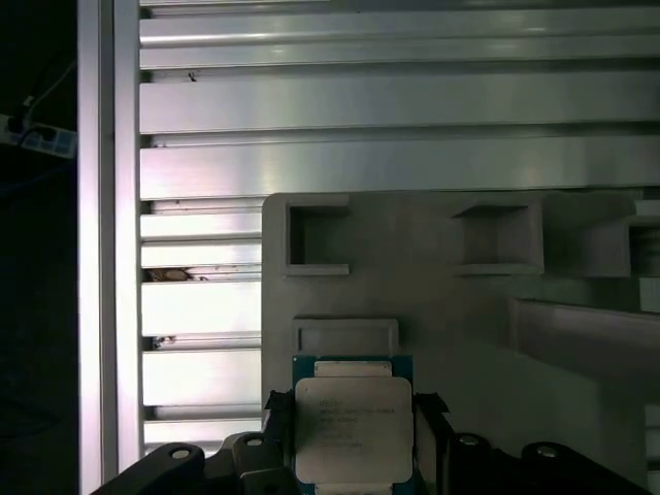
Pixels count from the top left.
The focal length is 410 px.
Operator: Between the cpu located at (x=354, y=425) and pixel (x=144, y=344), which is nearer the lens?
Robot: The cpu located at (x=354, y=425).
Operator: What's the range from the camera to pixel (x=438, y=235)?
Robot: 9.2 inches.
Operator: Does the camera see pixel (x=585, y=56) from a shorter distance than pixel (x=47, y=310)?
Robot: Yes.
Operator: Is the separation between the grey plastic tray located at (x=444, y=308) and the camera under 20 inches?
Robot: Yes.
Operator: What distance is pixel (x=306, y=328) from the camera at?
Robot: 8.6 inches.
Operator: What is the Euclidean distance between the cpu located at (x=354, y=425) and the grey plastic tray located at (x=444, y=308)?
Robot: 4.3 inches.
